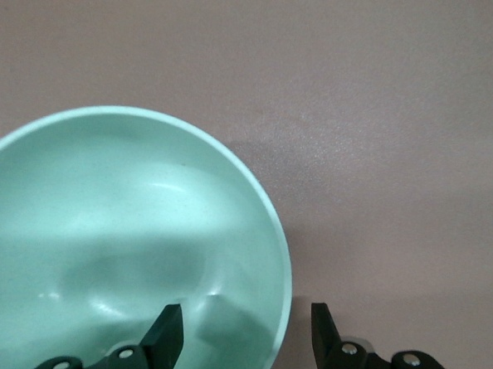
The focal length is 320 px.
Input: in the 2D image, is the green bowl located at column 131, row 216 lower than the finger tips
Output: no
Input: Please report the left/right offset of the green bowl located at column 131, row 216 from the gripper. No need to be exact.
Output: 6 cm left
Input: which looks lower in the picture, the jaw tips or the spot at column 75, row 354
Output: the spot at column 75, row 354
